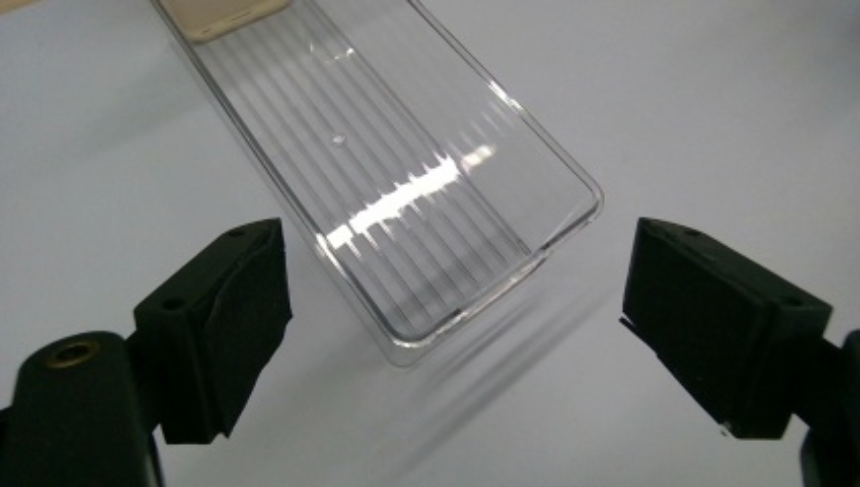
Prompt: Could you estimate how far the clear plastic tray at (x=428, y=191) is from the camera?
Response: 24.4 centimetres, roughly.

